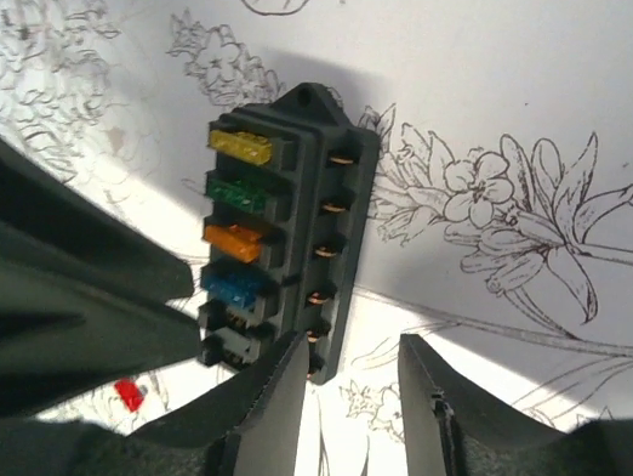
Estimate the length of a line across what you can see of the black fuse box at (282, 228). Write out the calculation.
True size ~ 5.1 cm
Edges: (208, 217), (361, 240)
Size in pixels = sqrt((361 - 208)**2 + (240 - 217)**2) = 155 px
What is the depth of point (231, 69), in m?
0.173
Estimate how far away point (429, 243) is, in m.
0.152
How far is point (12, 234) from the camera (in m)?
0.114
